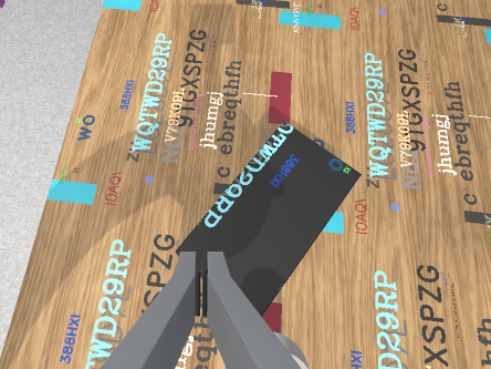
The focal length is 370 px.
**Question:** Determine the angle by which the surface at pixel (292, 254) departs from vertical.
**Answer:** approx. 90°

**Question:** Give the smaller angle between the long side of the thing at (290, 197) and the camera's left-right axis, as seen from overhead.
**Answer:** approx. 53°

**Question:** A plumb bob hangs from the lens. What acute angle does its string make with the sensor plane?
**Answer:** approx. 72°

